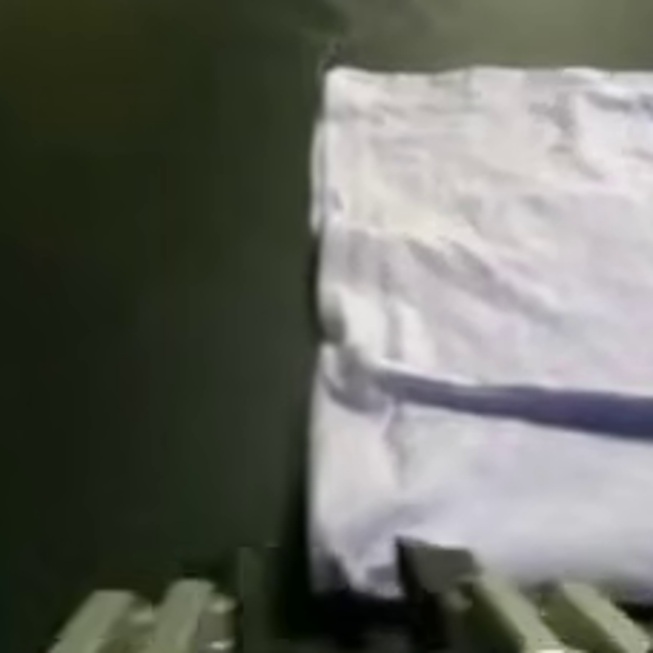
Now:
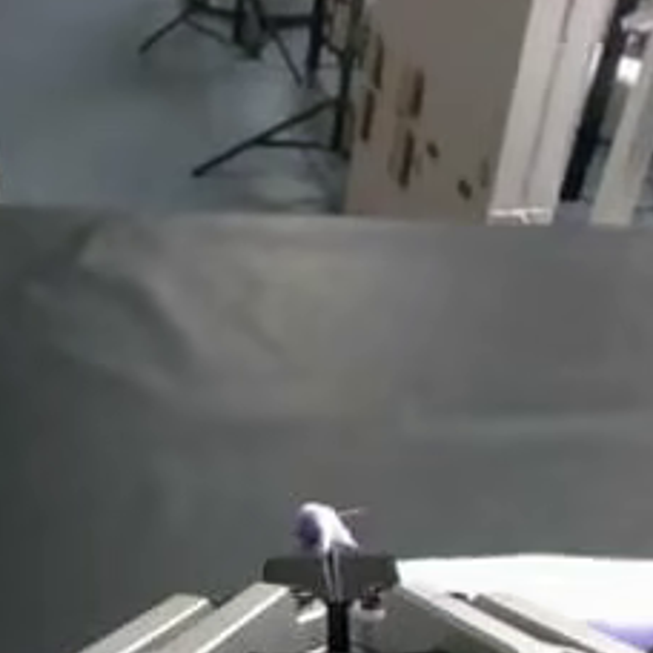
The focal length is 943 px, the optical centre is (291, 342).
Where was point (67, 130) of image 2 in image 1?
out of view
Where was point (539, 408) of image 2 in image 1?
[651, 44]
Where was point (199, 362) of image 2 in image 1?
[357, 29]
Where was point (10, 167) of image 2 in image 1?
hidden
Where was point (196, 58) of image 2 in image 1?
out of view
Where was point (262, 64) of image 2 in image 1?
out of view
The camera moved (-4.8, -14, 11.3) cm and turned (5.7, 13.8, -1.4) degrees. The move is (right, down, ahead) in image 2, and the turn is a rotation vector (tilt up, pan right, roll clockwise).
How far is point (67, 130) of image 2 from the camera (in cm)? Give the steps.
Same point in image 1: out of view, so can't triangulate
Depth by eye ≈ 268.9 cm
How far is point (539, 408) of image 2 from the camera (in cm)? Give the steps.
Same point in image 1: (651, 44)
Lens distortion: small
Corrected for the turn = (651, 44) rotated by (-5.7, -13.8, 1.4) degrees = (408, 164)
Parallax in y = 164 − 408 = -244 px
Pixels from centre = 164 − 342 = -178 px
Depth = (focal length × move down − pixels from centre × move ahead) / parallax = (943 × (-14) − (-178) × 11.3) / (-244) = (-13202 − (-2011.4)) / (-244) = -11190.6 / (-244) = 45.9 cm
